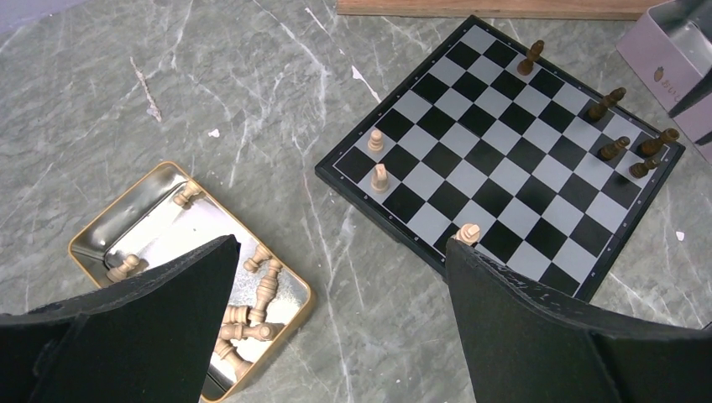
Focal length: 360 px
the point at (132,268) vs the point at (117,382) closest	the point at (117,382)
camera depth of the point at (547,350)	7.0 cm
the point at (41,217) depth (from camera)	36.6 cm
